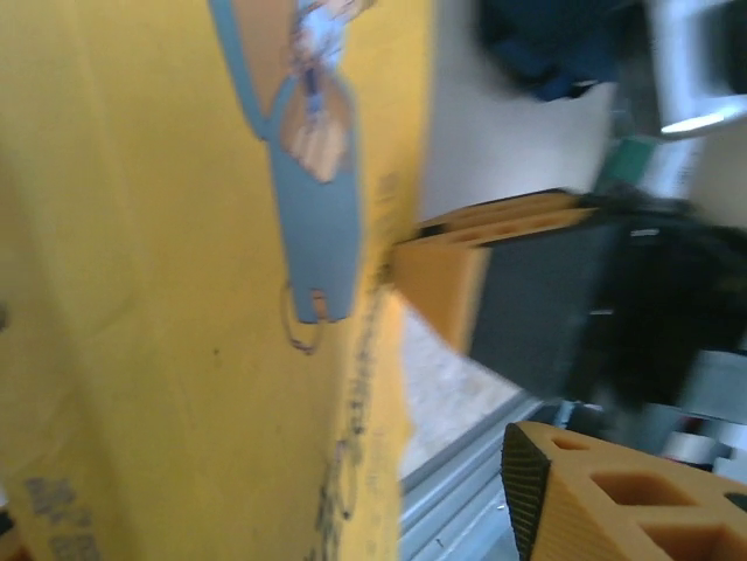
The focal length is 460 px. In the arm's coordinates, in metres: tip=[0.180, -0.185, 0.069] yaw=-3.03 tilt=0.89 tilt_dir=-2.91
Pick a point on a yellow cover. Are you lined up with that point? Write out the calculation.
Yellow cover: pixel (174, 293)
Where the gripper would land if it went straight down: (217, 355)
Offset right in the image ≈ -0.011 m
Offset up in the image ≈ 0.022 m
Image right, in the arm's axes = (cos(yaw), sin(yaw)) = (cos(-3.03), sin(-3.03)) = (-0.994, -0.111)
Image up, in the arm's axes = (-sin(yaw), cos(yaw)) = (0.111, -0.994)
Move = offset right · image right + offset up · image up = -0.011 · (-0.994, -0.111) + 0.022 · (0.111, -0.994) = (0.013, -0.021) m
Target = tip + move = (0.180, -0.185) + (0.013, -0.021) = (0.193, -0.206) m
Distance to move = √(0.013² + (-0.021)²) = 0.025 m
Lined up (within 0.02 m)? 0.025 ≥ 0.02, so no
